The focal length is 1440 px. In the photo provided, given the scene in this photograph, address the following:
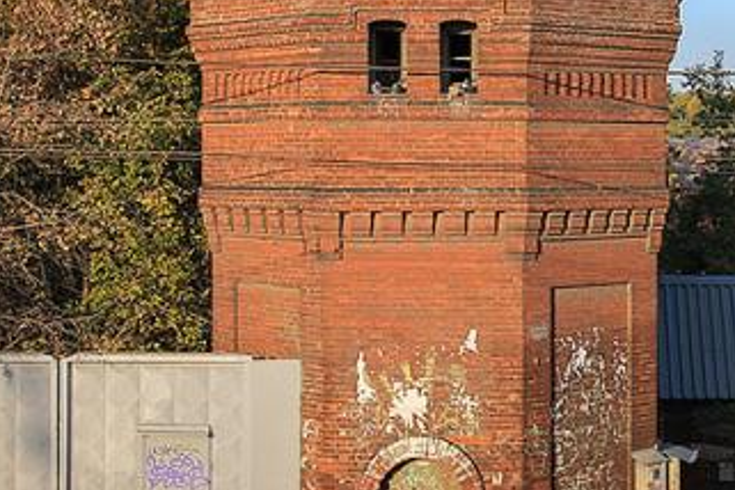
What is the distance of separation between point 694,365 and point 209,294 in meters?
6.30

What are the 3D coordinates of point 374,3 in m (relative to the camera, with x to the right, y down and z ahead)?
(0.06, -2.20, 13.01)

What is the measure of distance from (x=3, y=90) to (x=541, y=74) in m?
7.24

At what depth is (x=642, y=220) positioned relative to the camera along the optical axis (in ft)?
46.0

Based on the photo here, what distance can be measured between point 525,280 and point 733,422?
21.4ft

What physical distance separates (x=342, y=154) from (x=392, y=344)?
5.88 ft

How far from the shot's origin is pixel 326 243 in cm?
1318

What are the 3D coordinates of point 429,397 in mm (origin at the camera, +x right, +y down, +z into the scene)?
(568, 1383, 13175)

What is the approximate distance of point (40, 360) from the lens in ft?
46.9

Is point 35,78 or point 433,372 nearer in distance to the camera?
point 433,372

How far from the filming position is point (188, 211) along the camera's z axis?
1825 centimetres

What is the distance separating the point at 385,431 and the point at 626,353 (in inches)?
100

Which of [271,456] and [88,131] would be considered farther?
[88,131]

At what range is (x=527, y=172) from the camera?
1296 centimetres

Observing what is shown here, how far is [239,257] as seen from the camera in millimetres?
14528

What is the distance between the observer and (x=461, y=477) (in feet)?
43.2

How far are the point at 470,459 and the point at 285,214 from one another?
2866 mm

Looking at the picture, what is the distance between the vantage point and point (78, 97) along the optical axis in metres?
17.8

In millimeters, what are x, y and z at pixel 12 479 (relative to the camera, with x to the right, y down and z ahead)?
(-3393, 2244, 14284)

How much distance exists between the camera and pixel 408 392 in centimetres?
1319

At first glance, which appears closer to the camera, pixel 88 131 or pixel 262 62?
pixel 262 62
